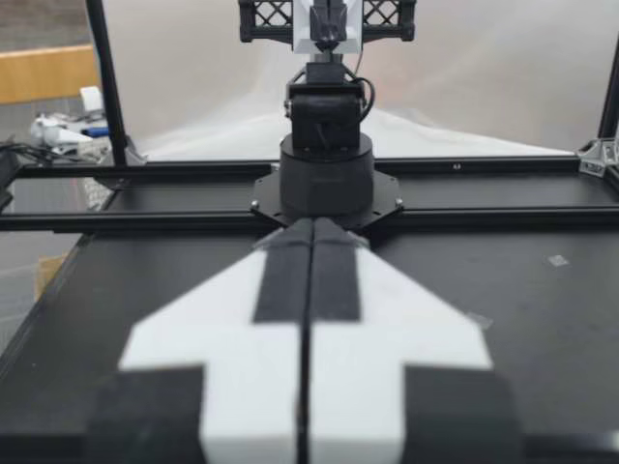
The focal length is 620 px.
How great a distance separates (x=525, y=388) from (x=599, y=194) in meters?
0.45

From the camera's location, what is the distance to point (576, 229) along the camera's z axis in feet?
2.63

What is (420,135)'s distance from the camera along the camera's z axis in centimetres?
110.8

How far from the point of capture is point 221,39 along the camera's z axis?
961 millimetres

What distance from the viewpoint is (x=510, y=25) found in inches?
39.38

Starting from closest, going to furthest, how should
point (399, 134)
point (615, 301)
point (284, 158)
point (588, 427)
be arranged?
point (588, 427) < point (615, 301) < point (284, 158) < point (399, 134)

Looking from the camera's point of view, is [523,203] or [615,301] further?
[523,203]

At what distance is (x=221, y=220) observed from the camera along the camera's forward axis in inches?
32.08

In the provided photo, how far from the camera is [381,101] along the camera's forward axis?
3.828ft

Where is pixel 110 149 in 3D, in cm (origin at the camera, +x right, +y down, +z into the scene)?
(-30.9, -14.4, 97.4)

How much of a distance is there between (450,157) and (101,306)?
22.87 inches

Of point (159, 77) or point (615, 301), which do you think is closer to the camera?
point (615, 301)

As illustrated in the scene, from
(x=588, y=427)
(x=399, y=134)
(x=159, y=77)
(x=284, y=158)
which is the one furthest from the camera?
(x=399, y=134)

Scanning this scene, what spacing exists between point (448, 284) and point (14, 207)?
638mm

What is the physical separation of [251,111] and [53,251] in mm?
400

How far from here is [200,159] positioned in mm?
1009

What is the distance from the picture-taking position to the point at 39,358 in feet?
1.95

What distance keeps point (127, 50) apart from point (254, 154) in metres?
0.25

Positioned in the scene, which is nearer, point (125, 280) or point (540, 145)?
point (125, 280)

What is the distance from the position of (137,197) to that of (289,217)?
260 mm

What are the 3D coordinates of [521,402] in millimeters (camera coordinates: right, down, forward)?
(187, 141, 534)

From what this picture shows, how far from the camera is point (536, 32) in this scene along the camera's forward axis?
0.99 meters

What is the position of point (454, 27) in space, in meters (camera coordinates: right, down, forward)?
(0.250, -0.361, 1.042)
